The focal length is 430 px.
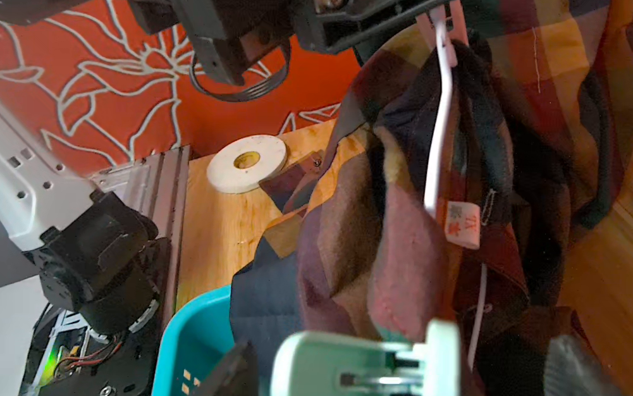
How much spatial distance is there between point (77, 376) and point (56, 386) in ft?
0.061

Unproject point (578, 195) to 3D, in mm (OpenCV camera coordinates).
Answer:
(272, 0, 405)

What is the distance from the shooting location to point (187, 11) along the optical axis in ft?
0.454

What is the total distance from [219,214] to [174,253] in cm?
7.3

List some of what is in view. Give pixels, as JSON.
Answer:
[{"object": "mint peg", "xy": [364, 383]}, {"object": "white hanger", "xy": [439, 115]}]

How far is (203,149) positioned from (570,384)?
785mm

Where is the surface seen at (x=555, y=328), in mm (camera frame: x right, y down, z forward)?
(148, 76, 256)

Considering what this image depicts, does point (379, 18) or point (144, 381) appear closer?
point (379, 18)

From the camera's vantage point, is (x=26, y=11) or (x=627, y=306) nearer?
(x=26, y=11)

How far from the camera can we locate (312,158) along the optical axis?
693 millimetres

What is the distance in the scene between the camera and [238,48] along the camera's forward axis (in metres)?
0.144

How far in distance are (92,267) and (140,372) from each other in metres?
0.111

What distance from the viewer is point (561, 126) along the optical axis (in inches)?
13.77

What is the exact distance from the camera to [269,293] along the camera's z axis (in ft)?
1.049

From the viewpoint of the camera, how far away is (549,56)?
35.3 centimetres

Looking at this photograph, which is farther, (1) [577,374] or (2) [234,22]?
(2) [234,22]

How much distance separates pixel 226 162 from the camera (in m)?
0.732

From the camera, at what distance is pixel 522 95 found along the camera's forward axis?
0.356m
